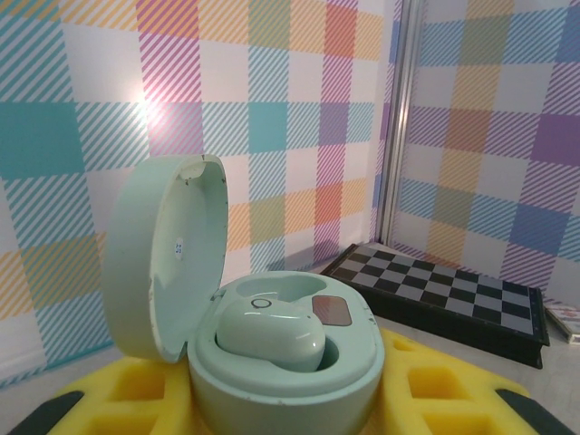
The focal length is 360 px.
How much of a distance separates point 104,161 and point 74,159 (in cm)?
3.6

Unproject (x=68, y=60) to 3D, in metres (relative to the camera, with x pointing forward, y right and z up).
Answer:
(0.424, -0.260, 0.191)

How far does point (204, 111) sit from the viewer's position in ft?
1.819

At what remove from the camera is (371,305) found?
615mm

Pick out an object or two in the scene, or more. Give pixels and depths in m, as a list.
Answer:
- pale mint charging case (290, 385): 0.055 m

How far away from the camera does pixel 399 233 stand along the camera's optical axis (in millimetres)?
952

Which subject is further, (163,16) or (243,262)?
(243,262)

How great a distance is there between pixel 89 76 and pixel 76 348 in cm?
38.0

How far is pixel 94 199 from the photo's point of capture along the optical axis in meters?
0.483

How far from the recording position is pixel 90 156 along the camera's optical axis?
0.465 m

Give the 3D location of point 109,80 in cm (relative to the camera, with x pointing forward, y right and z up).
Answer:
(45.7, -22.8, 17.9)

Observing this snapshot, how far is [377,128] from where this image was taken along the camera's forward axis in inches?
33.88

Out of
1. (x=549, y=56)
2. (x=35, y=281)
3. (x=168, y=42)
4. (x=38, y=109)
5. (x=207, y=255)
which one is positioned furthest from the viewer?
(x=549, y=56)

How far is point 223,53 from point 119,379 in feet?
1.857

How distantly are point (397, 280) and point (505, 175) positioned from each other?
334mm

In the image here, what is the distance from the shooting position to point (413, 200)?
90.2 centimetres

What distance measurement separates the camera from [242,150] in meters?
0.620

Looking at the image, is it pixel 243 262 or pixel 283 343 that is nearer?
pixel 283 343
